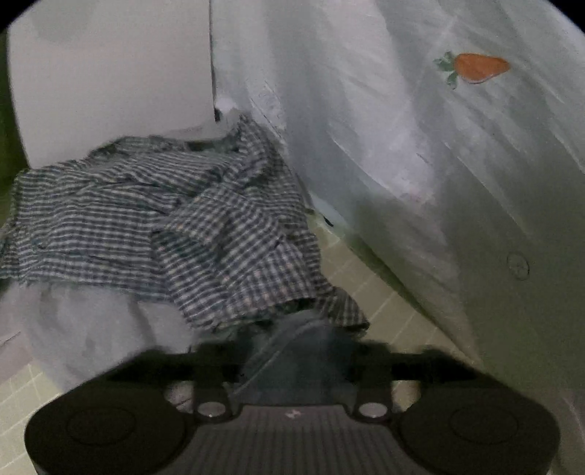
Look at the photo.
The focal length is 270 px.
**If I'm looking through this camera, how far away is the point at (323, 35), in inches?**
9.1 in.

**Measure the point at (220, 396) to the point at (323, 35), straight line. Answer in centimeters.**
34.5 cm.

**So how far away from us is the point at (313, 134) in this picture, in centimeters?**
32.6 cm.

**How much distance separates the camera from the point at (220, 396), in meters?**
0.064 m.

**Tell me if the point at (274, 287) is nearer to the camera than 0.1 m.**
No.

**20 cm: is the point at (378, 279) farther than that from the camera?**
Yes.

